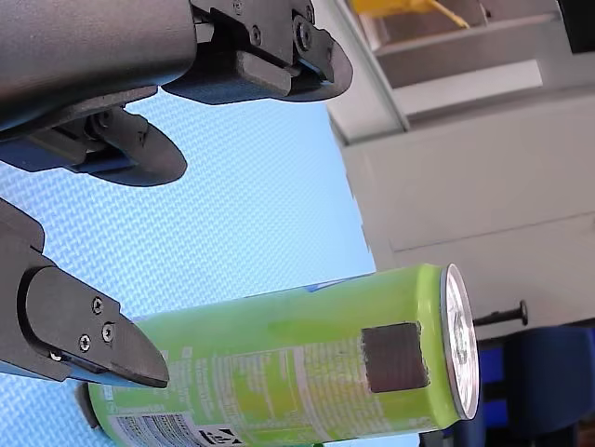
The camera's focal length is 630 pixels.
A string stretched from the spot at (437, 243) to the spot at (501, 277) would measure 0.31 m.
Taking depth into account, the spot at (399, 172) and the spot at (548, 112) are 0.69 m apart.
The camera is separated from the spot at (437, 243) by 2.42 m.
The z-distance from the camera to the spot at (442, 140) is 2.32 m.
In the comparison between the spot at (399, 172) and the spot at (302, 128), the closer to the camera is the spot at (302, 128).
The 3D distance between the spot at (442, 140) and the spot at (302, 128) comes to 1.94 m.
The depth of the spot at (501, 277) is 2.36 m.
